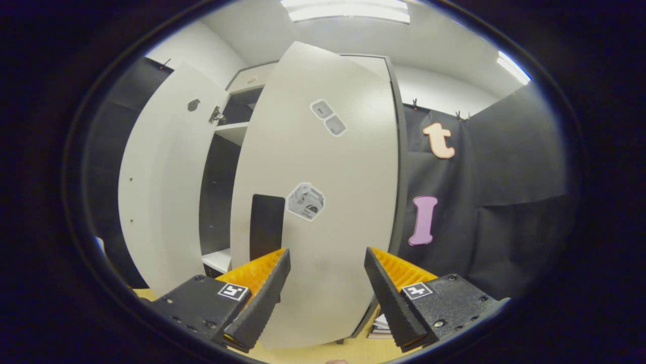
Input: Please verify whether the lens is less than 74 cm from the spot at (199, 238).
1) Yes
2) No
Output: 1)
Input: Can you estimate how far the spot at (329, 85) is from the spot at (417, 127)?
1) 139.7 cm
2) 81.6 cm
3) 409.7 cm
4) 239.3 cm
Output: 2)
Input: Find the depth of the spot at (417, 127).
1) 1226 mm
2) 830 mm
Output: 2)
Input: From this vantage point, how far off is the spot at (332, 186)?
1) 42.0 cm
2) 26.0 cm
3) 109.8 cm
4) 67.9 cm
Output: 2)
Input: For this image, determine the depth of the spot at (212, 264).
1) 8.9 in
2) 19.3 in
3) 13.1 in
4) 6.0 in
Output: 3)
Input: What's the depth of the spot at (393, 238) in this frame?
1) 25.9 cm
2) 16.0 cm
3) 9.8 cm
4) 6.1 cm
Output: 1)
